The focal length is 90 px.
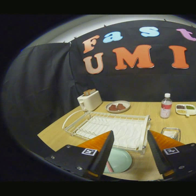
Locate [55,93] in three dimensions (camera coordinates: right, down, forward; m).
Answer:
(-0.540, -0.074, 1.037)

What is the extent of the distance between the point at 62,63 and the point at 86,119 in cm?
88.5

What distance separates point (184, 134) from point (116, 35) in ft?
3.170

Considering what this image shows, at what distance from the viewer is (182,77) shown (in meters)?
0.436

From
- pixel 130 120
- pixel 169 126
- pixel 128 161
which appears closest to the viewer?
pixel 128 161

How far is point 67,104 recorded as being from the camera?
45.26 inches

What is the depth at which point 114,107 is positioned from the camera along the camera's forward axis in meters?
0.687

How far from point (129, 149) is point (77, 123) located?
1.417 feet

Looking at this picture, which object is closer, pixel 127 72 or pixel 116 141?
pixel 116 141

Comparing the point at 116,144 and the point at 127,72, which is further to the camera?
the point at 127,72

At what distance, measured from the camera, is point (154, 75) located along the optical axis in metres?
0.576

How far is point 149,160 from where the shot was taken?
0.206 m

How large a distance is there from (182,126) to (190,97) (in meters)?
0.405

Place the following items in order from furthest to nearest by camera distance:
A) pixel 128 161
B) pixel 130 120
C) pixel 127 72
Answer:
pixel 127 72 > pixel 130 120 > pixel 128 161

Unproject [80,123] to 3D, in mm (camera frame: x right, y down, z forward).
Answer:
(-133, 197, 600)

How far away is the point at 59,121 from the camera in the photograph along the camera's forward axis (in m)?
0.728

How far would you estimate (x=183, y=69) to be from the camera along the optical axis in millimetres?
413

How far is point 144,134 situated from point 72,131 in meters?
0.445

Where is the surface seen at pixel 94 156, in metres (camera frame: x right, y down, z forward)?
(-0.009, 0.063, 0.070)

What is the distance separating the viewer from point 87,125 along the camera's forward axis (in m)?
0.551

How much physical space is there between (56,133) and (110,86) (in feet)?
2.215

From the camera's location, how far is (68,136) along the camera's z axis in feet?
1.657

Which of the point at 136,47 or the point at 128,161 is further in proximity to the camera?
the point at 136,47
